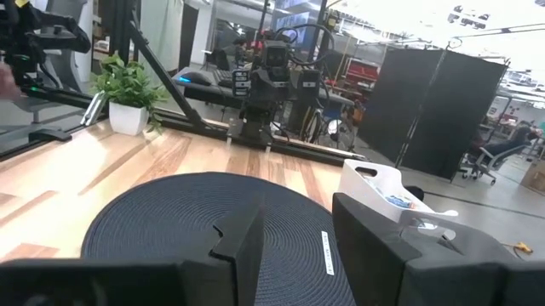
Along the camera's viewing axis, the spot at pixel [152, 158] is 54.9 cm out.
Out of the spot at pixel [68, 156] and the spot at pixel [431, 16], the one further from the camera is the spot at pixel [431, 16].
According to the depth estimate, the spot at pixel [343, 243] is 9.3 cm from the camera.
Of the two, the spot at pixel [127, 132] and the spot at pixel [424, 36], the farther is the spot at pixel [424, 36].
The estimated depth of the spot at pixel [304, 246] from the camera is 40.0 cm.
